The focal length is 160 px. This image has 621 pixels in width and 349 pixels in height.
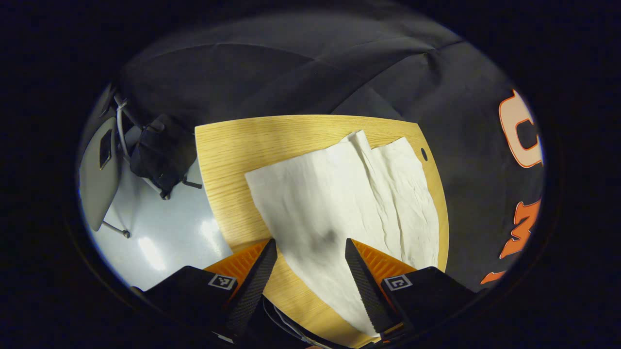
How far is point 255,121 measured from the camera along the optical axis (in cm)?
18.0

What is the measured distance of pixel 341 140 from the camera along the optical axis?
0.241 metres

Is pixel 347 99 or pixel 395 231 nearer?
pixel 395 231

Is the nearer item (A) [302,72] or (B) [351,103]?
(A) [302,72]

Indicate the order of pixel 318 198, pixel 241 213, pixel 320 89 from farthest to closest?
pixel 320 89
pixel 318 198
pixel 241 213

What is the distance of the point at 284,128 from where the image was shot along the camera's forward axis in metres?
0.197

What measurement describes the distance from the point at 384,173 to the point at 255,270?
0.875 feet

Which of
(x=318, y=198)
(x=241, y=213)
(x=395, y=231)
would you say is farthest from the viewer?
(x=395, y=231)

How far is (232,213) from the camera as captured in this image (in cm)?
14.2

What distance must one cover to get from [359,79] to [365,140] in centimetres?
41.6

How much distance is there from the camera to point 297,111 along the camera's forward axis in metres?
0.620

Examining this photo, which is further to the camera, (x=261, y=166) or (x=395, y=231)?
(x=395, y=231)

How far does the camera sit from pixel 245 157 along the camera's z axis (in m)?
0.163

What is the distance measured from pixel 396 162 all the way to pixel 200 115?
2.257 feet

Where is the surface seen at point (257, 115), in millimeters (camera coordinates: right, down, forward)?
(-221, -306, 581)

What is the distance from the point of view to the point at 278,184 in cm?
17.2

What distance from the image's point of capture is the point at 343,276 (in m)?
0.168

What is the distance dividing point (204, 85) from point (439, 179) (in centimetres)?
94.9

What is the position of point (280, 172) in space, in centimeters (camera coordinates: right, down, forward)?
(-3.4, -0.8, 17.7)

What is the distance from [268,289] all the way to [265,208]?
4.50 inches

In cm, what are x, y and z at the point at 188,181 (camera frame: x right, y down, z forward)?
(-63.8, 1.7, 63.6)

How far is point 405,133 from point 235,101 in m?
0.591

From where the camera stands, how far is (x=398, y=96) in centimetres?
48.3
